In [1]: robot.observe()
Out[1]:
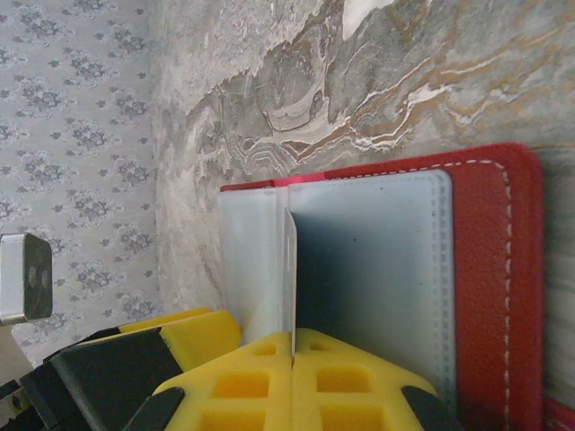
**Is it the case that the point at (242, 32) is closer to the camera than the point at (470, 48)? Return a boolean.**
false

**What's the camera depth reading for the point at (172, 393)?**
It's about 2.5 inches away.

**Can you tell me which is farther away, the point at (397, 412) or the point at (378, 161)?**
The point at (378, 161) is further away.

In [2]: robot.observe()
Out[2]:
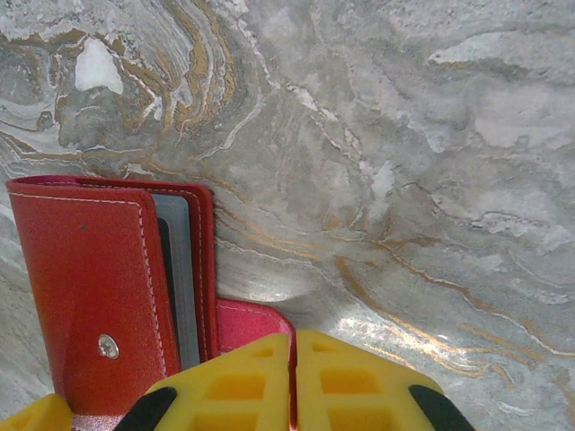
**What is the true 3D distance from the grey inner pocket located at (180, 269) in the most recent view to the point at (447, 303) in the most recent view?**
It's about 3.2 inches.

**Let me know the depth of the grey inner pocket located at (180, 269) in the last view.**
Roughly 4.4 inches from the viewpoint.

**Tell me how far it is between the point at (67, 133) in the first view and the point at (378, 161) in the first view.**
The distance is about 24.0 inches.

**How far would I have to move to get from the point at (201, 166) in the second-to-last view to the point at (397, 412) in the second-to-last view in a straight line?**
The distance is about 9.3 inches.

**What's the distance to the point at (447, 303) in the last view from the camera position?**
I'd say 3.9 inches.

